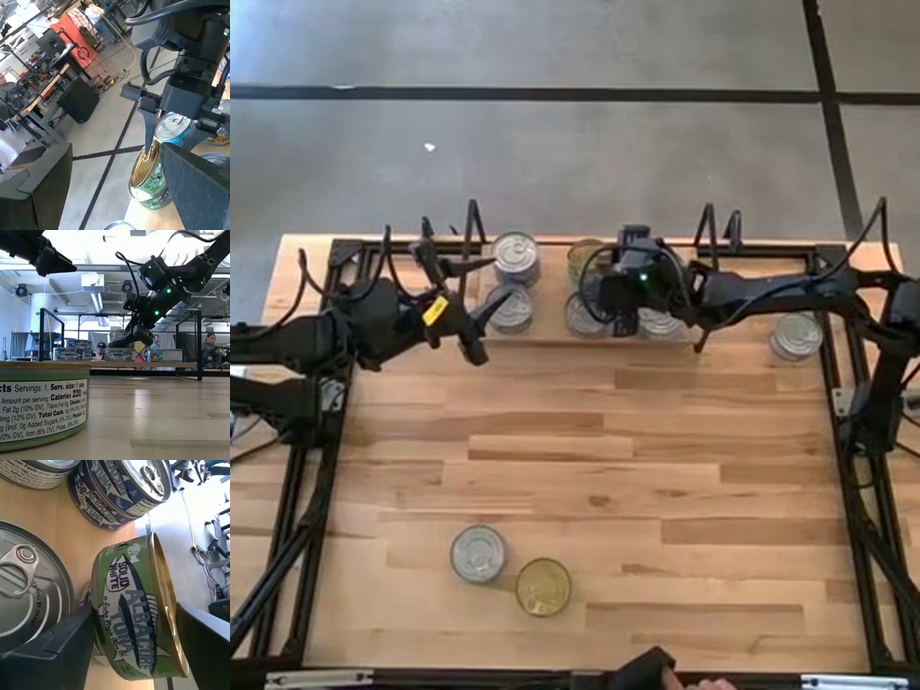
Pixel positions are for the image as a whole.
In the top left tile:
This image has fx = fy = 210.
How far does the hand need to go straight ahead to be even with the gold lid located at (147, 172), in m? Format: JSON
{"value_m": 0.191}
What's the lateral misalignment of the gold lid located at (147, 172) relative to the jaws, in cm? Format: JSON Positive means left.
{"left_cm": -6.6}
